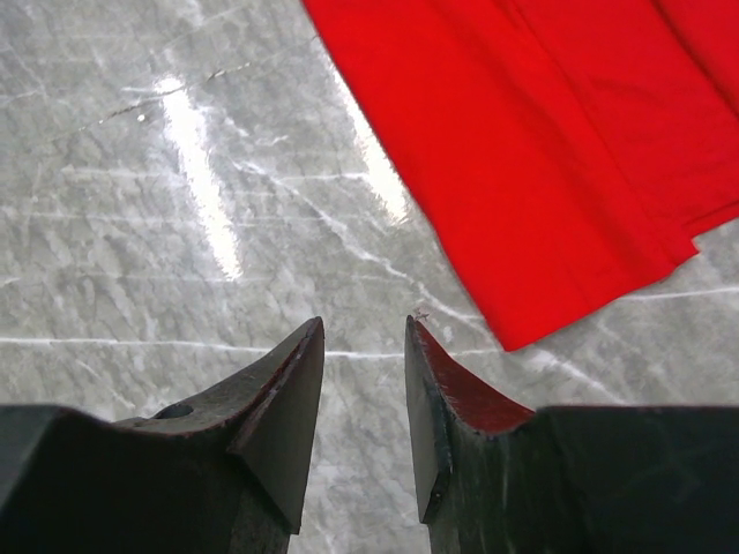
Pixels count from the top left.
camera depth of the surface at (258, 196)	27.6 cm.
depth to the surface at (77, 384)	27.6 cm.
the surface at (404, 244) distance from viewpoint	27.0 cm.
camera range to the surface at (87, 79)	28.5 cm.
